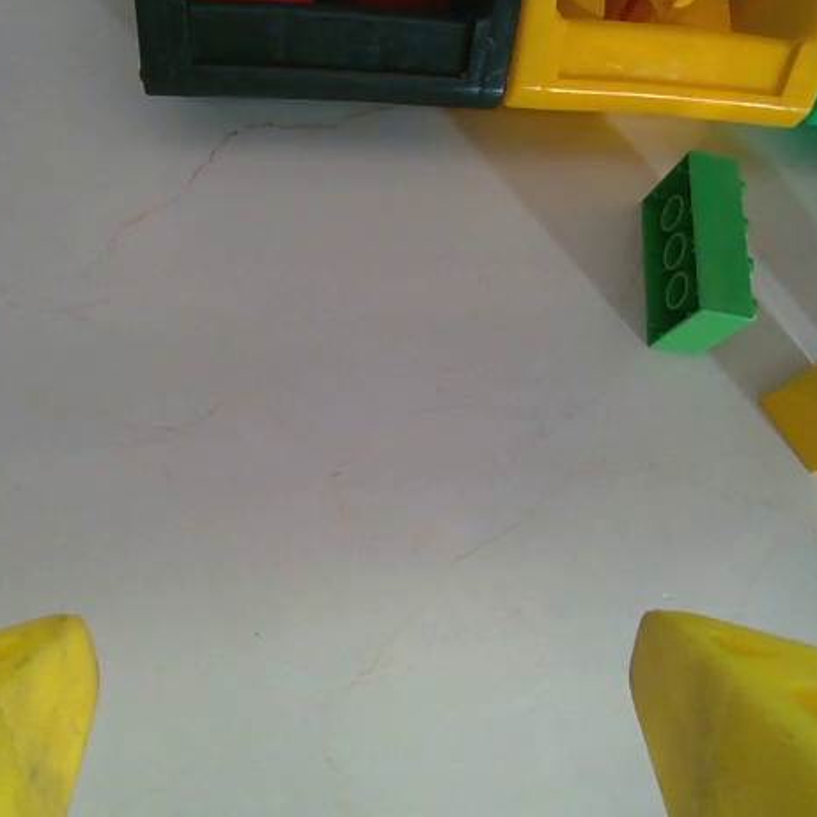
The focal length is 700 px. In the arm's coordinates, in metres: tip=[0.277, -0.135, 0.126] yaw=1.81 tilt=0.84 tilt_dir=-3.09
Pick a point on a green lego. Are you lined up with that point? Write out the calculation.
Green lego: pixel (695, 241)
Where the gripper would land if it went straight down: (286, 657)
Offset right in the picture ≈ 0.130 m
Offset up in the picture ≈ 0.128 m
Picture right, in the arm's axes = (cos(yaw), sin(yaw)) = (cos(1.81), sin(1.81)) = (-0.237, 0.972)
Picture up, in the arm's axes = (-sin(yaw), cos(yaw)) = (-0.972, -0.237)
Move = offset right × picture right + offset up × picture up = 0.130 × (-0.237, 0.972) + 0.128 × (-0.972, -0.237) = (-0.155, 0.096) m
New position = tip + move = (0.277, -0.135) + (-0.155, 0.096) = (0.122, -0.039) m
Length of the move = √((-0.155)² + 0.096²) = 0.182 m
Lined up (within 0.02 m)? 0.182 ≥ 0.02, so no
